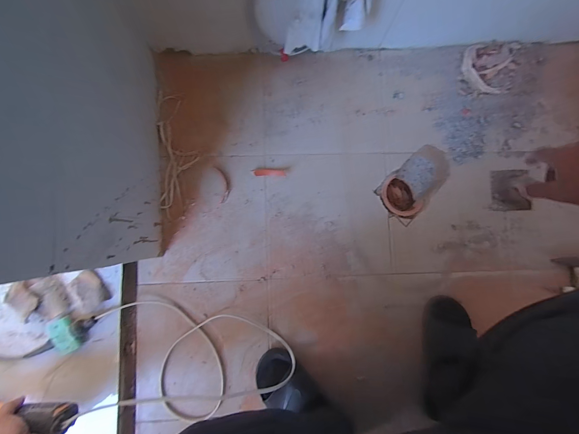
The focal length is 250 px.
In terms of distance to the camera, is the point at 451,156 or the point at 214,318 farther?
the point at 451,156

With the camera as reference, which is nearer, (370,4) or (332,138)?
(370,4)

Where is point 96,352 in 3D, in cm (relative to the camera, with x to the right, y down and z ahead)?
(-45.9, 32.4, 59.4)

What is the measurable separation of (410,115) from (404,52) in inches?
6.73

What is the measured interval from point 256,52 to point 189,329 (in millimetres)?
701

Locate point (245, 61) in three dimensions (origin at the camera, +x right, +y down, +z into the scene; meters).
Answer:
(-0.112, -0.396, 0.634)

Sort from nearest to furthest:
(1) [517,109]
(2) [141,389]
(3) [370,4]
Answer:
(3) [370,4] → (2) [141,389] → (1) [517,109]

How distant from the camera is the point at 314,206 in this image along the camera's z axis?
0.610 metres

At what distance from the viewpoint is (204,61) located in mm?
625

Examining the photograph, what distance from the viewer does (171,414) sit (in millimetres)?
568

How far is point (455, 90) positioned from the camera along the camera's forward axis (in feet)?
2.171

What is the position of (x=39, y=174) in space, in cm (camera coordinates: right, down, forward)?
(-29.6, -5.0, 29.5)

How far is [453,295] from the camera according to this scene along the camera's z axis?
0.611 meters

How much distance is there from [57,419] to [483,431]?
0.728m

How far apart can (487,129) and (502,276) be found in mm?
383

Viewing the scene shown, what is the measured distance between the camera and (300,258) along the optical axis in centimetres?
60.1

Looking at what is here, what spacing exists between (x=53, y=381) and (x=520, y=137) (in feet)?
4.235

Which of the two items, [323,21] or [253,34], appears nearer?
[323,21]

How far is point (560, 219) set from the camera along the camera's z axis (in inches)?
25.25

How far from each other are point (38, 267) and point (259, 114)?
1.687 ft

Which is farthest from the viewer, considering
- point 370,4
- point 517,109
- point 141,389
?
point 517,109

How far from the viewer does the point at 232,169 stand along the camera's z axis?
1.989 feet

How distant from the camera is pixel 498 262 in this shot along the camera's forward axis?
2.088 ft
